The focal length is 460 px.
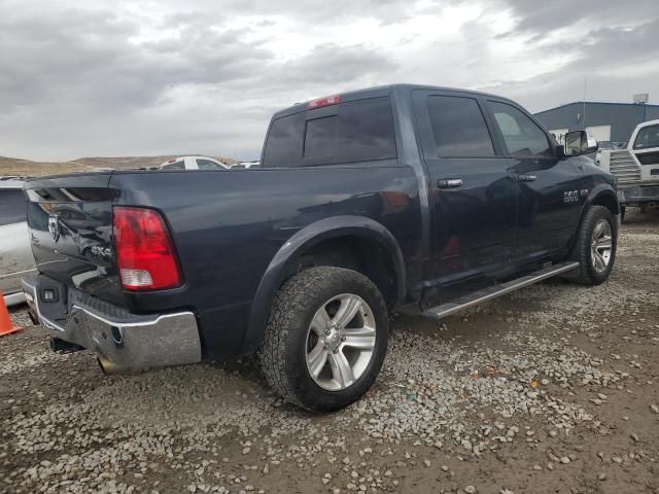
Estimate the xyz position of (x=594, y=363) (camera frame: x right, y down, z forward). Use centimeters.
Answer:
(176, 77, 304)

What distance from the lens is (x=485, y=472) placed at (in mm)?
2072

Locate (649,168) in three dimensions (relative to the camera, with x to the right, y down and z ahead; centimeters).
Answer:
(607, -150, 871)

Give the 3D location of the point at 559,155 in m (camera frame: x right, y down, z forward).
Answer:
(2.13, -0.84, 4.25)

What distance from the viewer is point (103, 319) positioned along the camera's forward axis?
205 centimetres

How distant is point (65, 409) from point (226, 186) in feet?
5.97

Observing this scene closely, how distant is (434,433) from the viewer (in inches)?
93.4

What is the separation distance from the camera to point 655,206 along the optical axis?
28.5 feet

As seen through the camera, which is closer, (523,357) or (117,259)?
(117,259)

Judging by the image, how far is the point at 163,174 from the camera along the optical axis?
2057mm

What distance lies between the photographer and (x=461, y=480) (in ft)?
6.69

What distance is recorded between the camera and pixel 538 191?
12.6 feet

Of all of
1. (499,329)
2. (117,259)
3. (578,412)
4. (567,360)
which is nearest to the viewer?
(117,259)

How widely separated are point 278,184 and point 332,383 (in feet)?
3.73

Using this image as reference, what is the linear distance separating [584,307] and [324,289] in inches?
116

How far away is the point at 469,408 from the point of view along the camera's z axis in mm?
2584

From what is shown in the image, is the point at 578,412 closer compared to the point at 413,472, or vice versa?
the point at 413,472

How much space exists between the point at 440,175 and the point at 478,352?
51.4 inches

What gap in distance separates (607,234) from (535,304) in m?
1.29

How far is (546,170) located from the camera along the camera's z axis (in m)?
4.02

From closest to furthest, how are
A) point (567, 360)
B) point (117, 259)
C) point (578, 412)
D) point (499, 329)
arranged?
point (117, 259)
point (578, 412)
point (567, 360)
point (499, 329)

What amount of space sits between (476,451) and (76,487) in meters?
1.87

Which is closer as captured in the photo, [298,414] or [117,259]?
[117,259]
